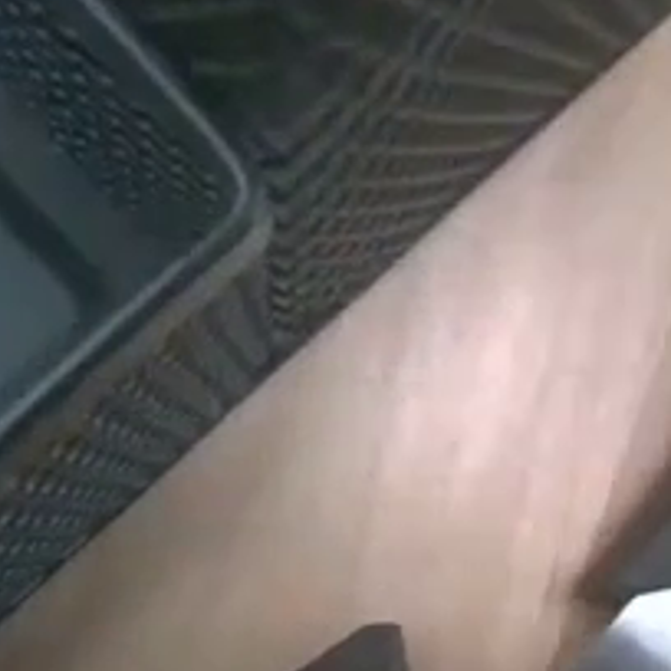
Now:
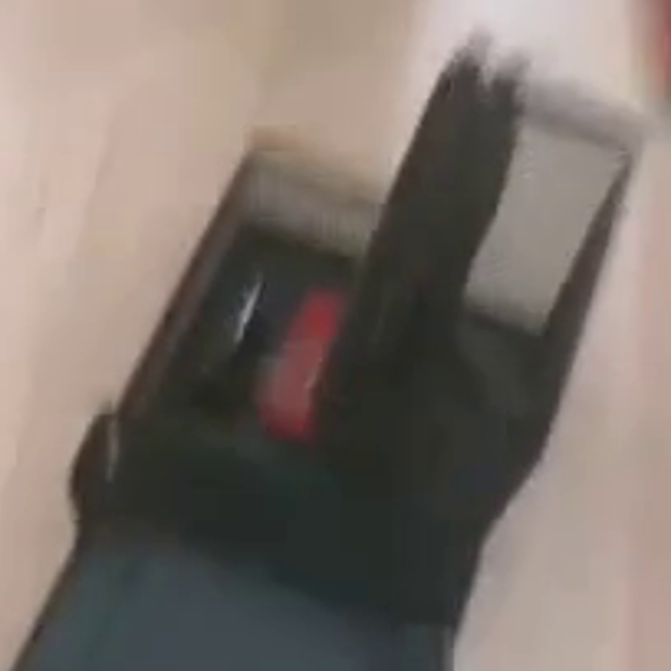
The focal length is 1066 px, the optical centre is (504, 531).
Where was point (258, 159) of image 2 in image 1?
out of view
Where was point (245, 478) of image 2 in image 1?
out of view
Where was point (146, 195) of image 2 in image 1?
out of view
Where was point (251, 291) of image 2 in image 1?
out of view
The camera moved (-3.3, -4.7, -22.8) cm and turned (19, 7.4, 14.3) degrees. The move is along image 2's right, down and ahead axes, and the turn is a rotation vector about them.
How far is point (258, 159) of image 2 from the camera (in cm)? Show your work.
Same point in image 1: out of view, so can't triangulate
Depth by eye ~ 34.4 cm
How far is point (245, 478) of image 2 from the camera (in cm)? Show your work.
Same point in image 1: out of view, so can't triangulate
Depth by eye ~ 30.6 cm
